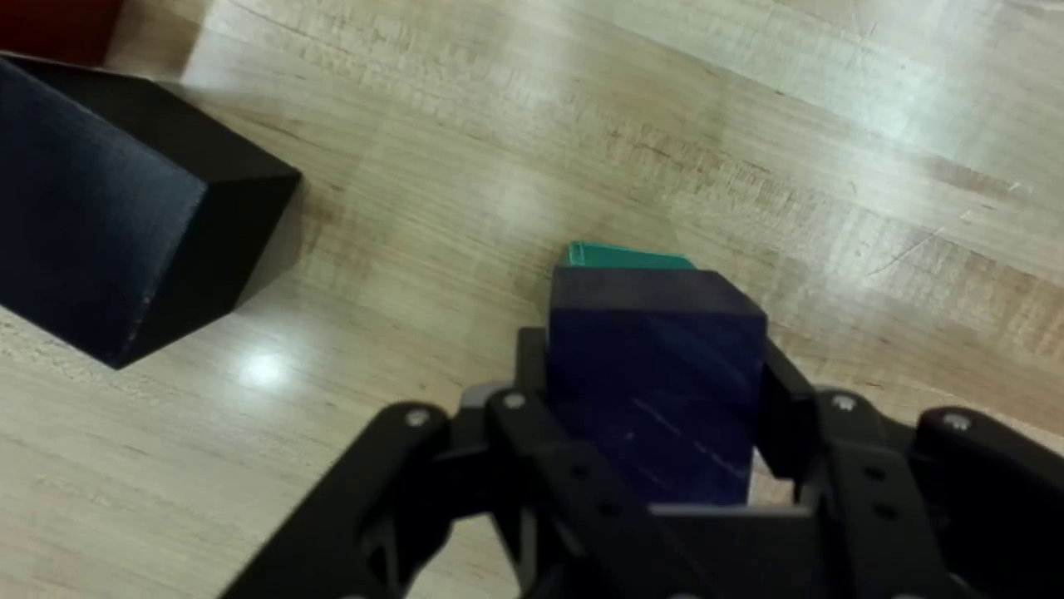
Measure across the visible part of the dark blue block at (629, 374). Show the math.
Physical size ≈ 5.0 cm
Opposite edges: (546, 363), (759, 392)
Size in the image = √((759 − 546)² + (392 − 363)²) = 215 px
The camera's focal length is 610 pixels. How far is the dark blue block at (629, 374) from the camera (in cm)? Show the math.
Depth = focal length × physical size ÷ size in the image = 610 × 5.0 ÷ 215 = 14.2 cm
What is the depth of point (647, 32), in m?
0.217
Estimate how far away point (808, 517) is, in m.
0.094
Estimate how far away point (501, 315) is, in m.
0.242
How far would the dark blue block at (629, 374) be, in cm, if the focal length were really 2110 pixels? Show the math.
Depth = focal length × physical size ÷ size in the image = 2110 × 5.0 ÷ 215 = 49.1 cm
